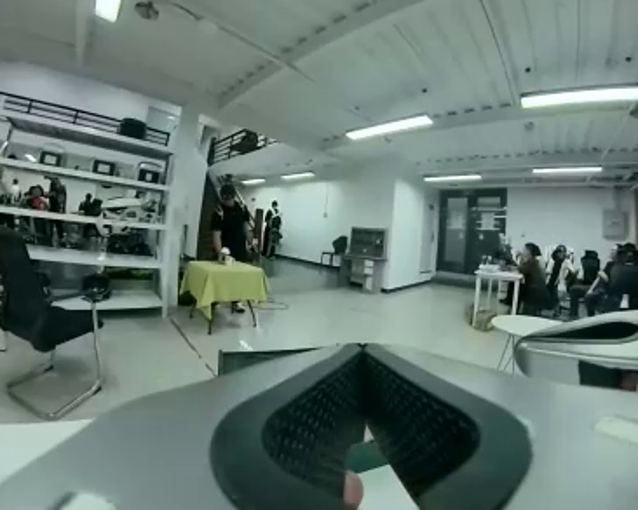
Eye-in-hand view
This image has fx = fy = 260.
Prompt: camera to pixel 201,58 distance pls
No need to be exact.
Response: Pixel 201,58 sits about 238 centimetres away.

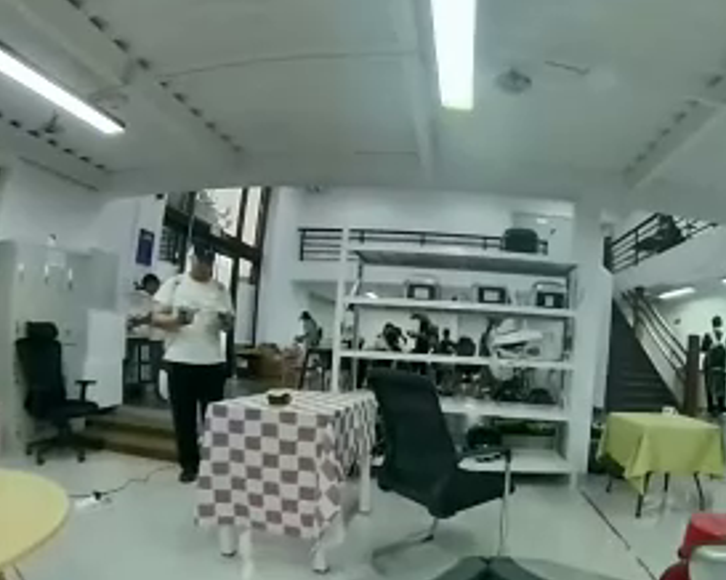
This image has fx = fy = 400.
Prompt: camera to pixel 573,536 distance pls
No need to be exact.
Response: Pixel 573,536 sits about 181 centimetres away.

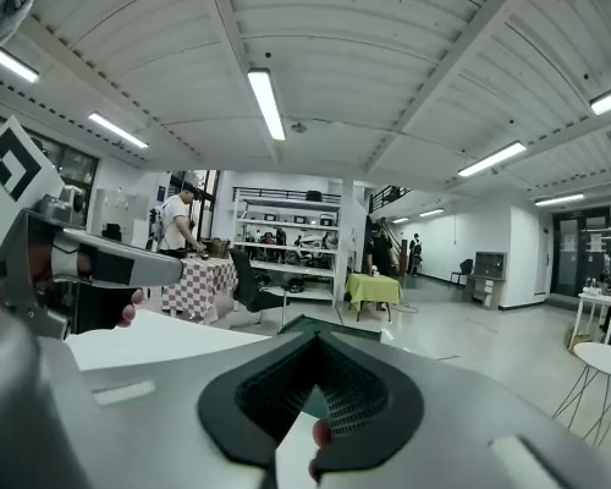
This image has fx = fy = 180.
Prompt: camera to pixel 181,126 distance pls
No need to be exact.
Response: Pixel 181,126 sits about 257 centimetres away.

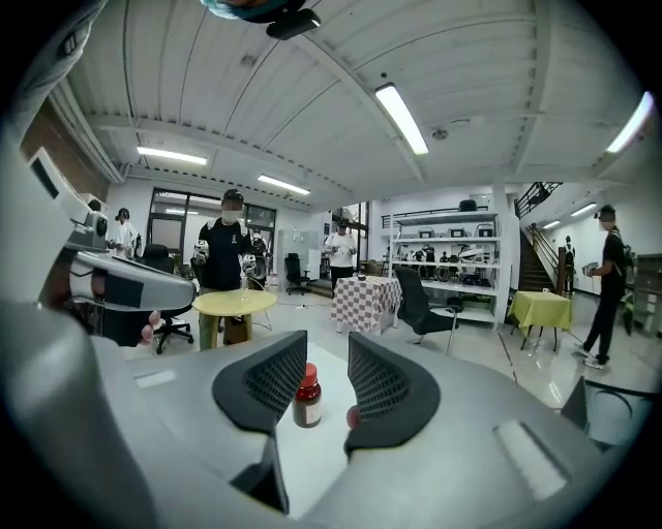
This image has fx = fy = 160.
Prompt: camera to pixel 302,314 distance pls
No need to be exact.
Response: Pixel 302,314 sits about 270 centimetres away.

